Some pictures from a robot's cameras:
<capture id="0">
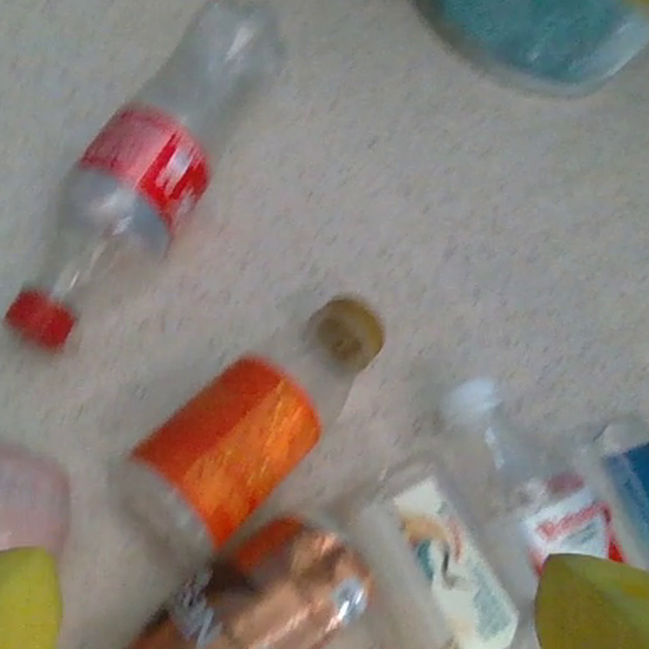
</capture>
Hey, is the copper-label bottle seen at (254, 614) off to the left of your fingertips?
Yes

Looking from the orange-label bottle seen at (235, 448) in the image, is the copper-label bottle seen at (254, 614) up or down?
down

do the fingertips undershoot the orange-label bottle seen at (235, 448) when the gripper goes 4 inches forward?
Yes

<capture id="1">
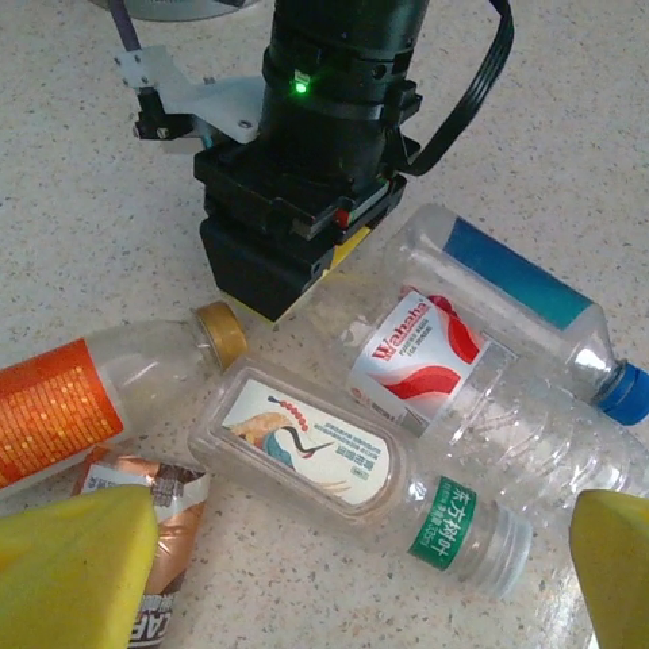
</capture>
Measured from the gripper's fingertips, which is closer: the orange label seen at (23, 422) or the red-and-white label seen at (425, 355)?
red-and-white label

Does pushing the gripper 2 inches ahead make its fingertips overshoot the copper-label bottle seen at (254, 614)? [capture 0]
No

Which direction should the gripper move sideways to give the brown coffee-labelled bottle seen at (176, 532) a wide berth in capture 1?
right

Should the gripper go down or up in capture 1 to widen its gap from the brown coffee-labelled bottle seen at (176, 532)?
up

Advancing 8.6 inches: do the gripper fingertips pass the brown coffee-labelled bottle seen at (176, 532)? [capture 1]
Yes

